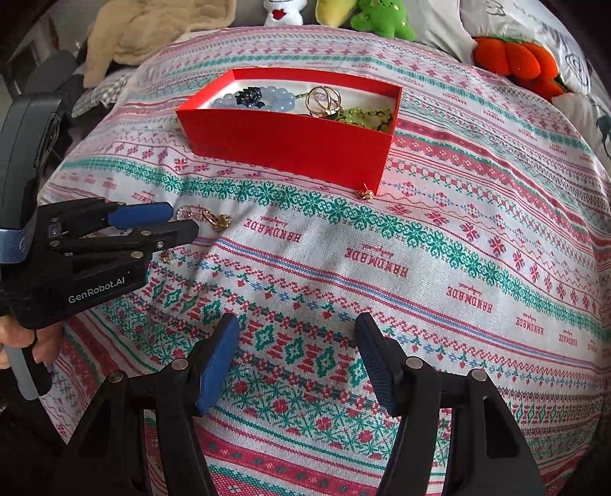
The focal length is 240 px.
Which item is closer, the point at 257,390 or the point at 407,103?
the point at 257,390

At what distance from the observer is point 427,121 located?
0.655ft

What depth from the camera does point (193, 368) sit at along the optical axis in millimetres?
72

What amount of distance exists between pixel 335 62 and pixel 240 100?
22.8 cm

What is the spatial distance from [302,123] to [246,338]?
5.46 inches

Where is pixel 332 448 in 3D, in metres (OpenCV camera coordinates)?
(0.017, 0.095, 0.087)

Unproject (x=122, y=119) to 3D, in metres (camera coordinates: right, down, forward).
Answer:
(-0.284, -0.223, 0.247)

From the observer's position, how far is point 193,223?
15.8cm

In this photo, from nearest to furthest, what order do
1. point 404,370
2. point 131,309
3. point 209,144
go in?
point 404,370 < point 131,309 < point 209,144

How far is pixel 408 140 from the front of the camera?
0.198 meters

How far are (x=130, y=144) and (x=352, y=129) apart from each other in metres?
0.261

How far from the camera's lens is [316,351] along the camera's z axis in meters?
0.119

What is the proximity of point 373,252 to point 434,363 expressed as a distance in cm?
8.0

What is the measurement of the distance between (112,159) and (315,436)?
334mm

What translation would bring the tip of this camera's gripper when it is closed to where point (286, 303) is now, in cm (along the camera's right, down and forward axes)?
(-0.9, -0.9, 1.0)

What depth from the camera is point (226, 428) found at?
3.57 inches

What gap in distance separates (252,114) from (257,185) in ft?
0.178

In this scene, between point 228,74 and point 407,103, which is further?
point 407,103

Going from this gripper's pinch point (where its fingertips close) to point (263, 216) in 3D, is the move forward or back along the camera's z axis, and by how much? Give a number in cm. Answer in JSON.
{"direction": "forward", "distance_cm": 3.3}

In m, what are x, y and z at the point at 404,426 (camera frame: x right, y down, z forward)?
(0.029, 0.046, 0.047)

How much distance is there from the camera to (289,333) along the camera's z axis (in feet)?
0.419

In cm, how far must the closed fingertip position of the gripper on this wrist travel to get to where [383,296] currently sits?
5.2

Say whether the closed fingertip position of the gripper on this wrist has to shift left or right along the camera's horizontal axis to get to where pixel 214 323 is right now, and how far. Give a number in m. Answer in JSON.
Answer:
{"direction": "left", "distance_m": 0.050}

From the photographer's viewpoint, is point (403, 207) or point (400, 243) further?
point (403, 207)

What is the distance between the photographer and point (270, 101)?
179 millimetres

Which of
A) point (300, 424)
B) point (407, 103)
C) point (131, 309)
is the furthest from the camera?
point (407, 103)

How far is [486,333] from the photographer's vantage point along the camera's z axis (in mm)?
116
